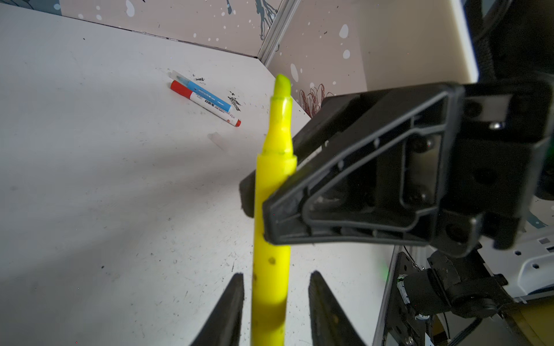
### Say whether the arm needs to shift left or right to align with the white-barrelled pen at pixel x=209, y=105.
left

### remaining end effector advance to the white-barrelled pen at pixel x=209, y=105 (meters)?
0.346

